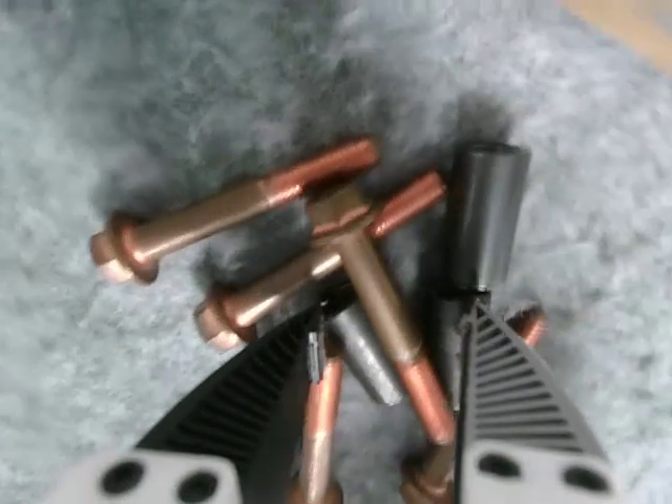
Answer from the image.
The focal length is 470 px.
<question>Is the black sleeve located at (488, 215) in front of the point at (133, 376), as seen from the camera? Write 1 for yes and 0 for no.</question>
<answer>1</answer>
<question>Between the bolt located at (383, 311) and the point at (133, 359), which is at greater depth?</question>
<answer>point at (133, 359)</answer>
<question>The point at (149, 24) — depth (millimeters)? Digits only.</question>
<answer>111</answer>
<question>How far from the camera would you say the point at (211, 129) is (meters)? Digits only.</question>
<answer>0.119</answer>
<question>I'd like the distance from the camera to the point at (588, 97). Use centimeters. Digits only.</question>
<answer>12.0</answer>
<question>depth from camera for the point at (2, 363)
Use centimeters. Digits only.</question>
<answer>14.0</answer>
